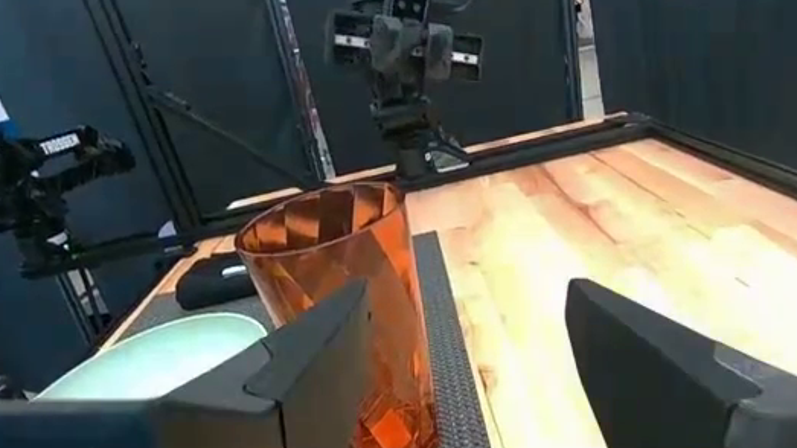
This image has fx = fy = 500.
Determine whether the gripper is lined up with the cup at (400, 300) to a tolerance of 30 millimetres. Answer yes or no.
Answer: No.
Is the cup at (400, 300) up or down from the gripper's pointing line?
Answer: down
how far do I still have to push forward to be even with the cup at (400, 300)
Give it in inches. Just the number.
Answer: 5
